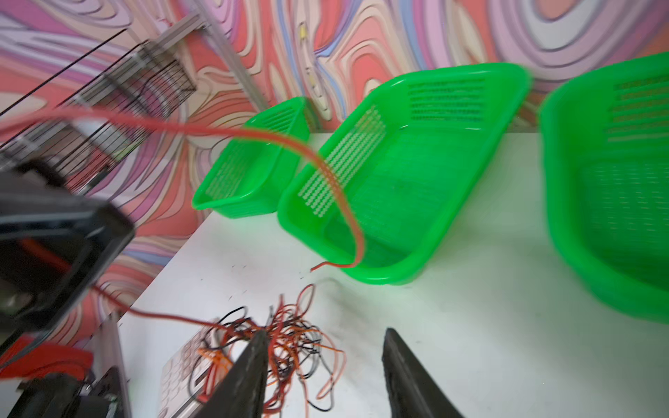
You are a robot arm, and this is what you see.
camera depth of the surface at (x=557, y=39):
0.319 m
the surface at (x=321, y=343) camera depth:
0.330 m
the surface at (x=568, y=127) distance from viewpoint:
0.297 m
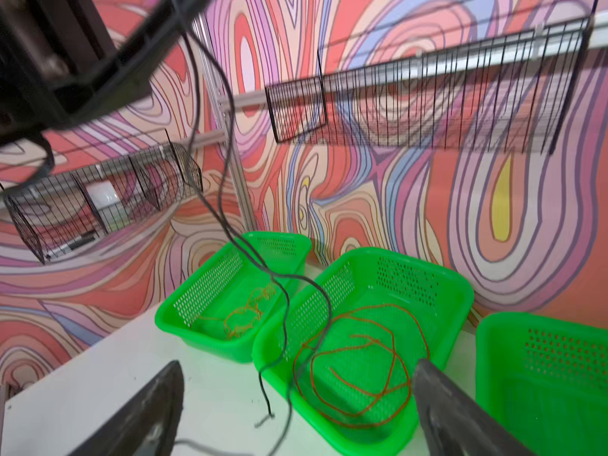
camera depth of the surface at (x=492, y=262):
0.481 m
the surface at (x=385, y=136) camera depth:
0.525 m
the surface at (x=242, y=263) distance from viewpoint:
0.801 m
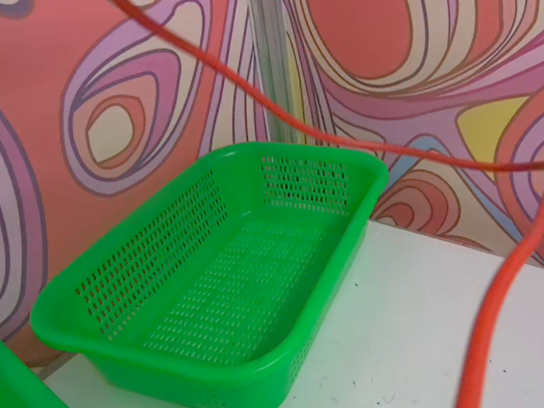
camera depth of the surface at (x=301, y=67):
0.733 m
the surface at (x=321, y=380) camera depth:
0.470 m
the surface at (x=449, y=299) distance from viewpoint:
0.528 m
